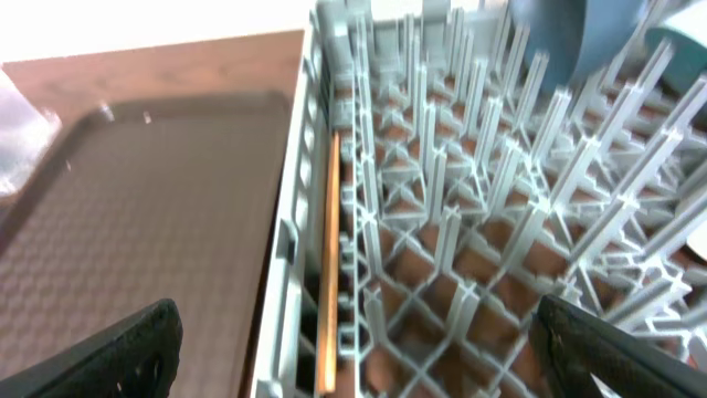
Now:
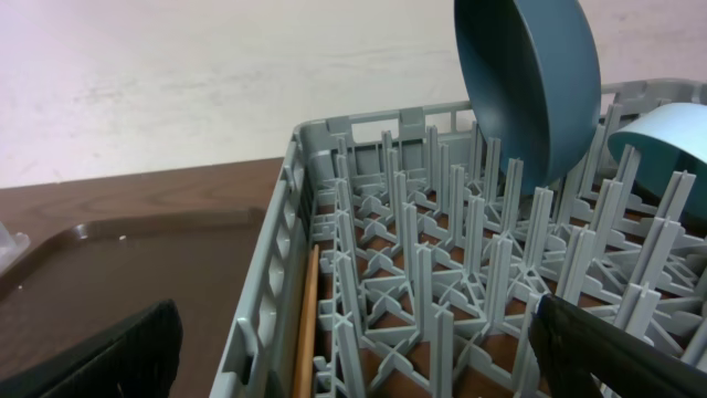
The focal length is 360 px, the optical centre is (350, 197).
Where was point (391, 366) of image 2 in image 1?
[403, 245]
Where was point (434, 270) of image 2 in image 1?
[447, 166]
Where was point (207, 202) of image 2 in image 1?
[223, 82]
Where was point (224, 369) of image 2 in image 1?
[277, 256]
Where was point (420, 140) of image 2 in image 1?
[443, 19]
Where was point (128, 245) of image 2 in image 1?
[155, 128]
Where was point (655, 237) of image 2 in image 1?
[656, 147]
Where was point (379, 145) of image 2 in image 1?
[399, 24]
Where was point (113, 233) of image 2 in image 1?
[138, 115]
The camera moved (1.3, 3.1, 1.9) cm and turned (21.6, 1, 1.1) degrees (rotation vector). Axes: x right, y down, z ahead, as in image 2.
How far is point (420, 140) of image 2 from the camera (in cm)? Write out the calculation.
In image 1: (443, 19)
Lens distortion: small
Corrected for the turn = (443, 19) rotated by (-21.6, -1, -1.1) degrees = (425, 166)
Parallax in y = 166 - 140 = 26 px
Pixels from centre = 166 - 197 = -31 px
Depth = (focal length * move down - pixels from centre * move ahead) / parallax = (360 * 3.1 - (-31) * 1.9) / 26 = (1116 - (-58.9)) / 26 = 1174.9 / 26 = 45.2 cm
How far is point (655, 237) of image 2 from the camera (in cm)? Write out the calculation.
In image 1: (656, 147)
Lens distortion: small
Corrected for the turn = (656, 147) rotated by (-21.6, -1, -1.1) degrees = (650, 278)
Parallax in y = 278 - 237 = 41 px
Pixels from centre = 278 - 197 = 81 px
Depth = (focal length * move down - pixels from centre * move ahead) / parallax = (360 * 3.1 - 81 * 1.9) / 41 = (1116 - 153.9) / 41 = 962.1 / 41 = 23.5 cm
